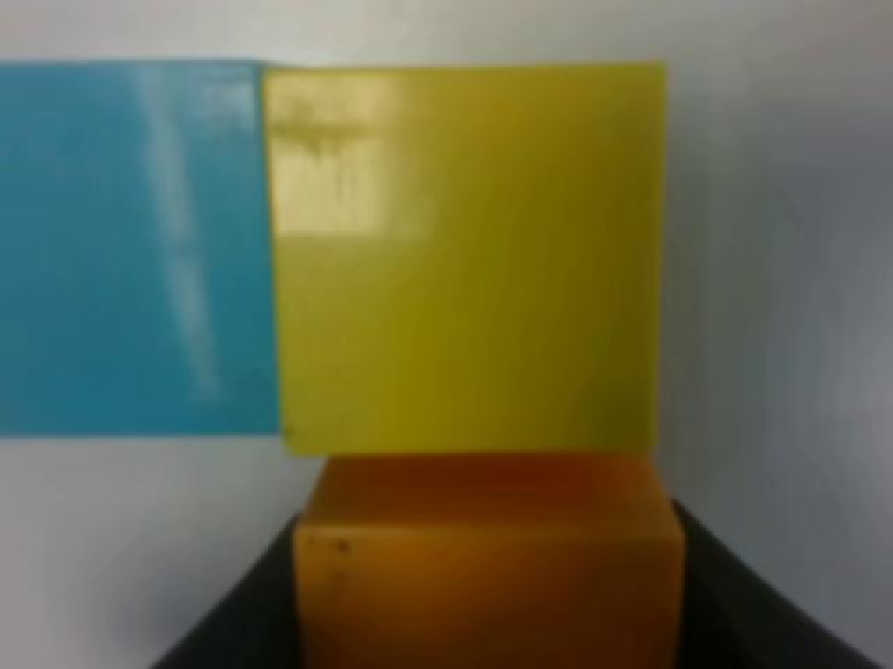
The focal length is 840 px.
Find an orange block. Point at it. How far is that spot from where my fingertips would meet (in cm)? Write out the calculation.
Where the fingertips would meet: at (476, 555), depth ≈ 12.0 cm
Orange block: at (489, 577), depth ≈ 9.4 cm
Forward = object depth - fingertip depth = 9.4 - 12.0 = -2.6 cm
Right of the fingertips ≈ 0.0 cm
Down from the fingertips ≈ -0.4 cm
Straight-line distance = √(forward² + right² + down²) = √((-2.6)² + 0.0² + (-0.4)²) = 2.6 cm
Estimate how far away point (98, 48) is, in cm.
11.9
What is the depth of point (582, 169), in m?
0.082
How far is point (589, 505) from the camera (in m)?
0.097
